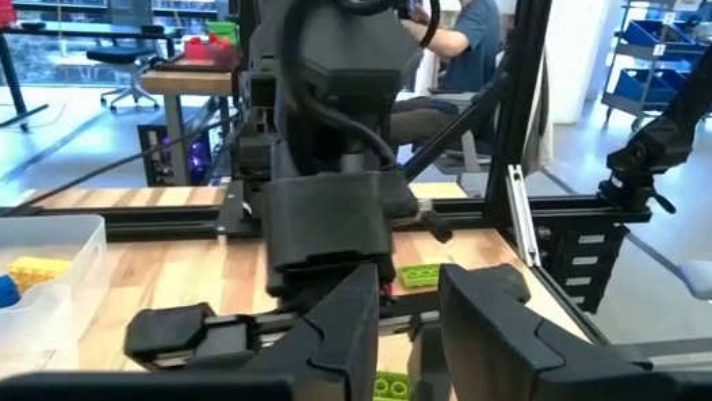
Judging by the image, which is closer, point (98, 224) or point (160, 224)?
point (98, 224)

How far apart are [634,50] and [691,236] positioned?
2.090 meters

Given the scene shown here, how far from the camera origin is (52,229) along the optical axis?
1.723ft

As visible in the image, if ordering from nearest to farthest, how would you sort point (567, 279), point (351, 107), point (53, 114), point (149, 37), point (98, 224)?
point (351, 107) → point (98, 224) → point (567, 279) → point (149, 37) → point (53, 114)

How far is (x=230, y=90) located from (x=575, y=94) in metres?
3.394

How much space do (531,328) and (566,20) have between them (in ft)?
14.288

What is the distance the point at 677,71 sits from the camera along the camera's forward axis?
364.7 centimetres

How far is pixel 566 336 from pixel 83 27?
4.345 m

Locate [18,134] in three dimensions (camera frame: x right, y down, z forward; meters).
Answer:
(-2.633, -0.512, 3.503)

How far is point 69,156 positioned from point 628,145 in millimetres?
3456

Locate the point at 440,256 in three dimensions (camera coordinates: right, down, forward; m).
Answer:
(0.119, 0.079, 0.610)

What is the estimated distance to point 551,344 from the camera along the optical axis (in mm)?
64

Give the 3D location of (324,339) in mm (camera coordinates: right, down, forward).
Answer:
(-5, 21, 67)

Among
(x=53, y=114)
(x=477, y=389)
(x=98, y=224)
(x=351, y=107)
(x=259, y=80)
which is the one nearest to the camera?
(x=477, y=389)

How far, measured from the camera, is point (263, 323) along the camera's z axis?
20.7 cm

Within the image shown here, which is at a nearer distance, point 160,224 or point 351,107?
point 351,107

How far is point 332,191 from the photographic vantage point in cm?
17.9

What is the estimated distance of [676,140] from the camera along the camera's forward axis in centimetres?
63.3

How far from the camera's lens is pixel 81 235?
52.3cm

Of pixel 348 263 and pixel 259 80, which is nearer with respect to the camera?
pixel 348 263

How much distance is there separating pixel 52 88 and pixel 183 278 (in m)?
4.409

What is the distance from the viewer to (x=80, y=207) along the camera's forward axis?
2.232 ft

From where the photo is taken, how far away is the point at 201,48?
205.2 centimetres
